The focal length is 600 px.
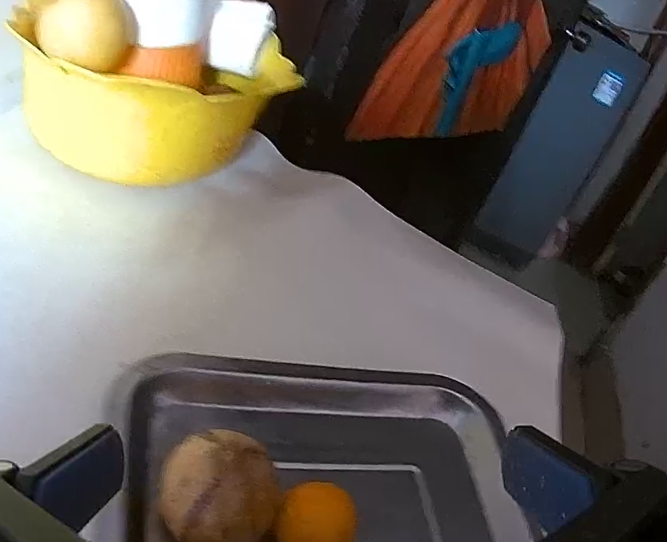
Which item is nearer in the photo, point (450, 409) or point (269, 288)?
point (450, 409)

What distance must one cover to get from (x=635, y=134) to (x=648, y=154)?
0.099 meters

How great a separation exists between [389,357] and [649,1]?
2.160 meters

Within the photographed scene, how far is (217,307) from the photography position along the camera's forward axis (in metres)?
0.340

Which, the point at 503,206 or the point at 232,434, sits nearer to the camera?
the point at 232,434

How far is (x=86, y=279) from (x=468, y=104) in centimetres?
90.9

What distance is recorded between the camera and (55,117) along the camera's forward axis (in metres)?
0.344

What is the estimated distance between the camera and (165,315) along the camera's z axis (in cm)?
31.9

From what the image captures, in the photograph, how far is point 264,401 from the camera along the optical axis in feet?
0.945

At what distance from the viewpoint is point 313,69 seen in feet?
2.341

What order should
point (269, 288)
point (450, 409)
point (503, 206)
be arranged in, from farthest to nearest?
point (503, 206)
point (269, 288)
point (450, 409)

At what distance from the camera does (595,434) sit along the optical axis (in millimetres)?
1349

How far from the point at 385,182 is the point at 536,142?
84.5 cm

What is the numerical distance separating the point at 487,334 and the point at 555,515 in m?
0.329

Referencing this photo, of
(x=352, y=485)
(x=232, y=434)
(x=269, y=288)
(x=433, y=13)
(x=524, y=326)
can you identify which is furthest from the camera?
(x=433, y=13)

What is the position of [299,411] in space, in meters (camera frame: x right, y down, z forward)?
(-0.017, 0.070, 0.293)

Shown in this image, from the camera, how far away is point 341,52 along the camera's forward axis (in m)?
0.704

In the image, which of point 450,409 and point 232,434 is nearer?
point 232,434

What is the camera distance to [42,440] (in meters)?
0.227

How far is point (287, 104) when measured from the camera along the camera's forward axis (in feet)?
2.407

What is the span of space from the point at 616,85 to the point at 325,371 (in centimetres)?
169.0

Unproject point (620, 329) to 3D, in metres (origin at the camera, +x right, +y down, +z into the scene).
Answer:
(0.819, 0.160, 1.549)

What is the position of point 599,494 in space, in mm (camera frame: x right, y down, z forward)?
(47, 38, 91)
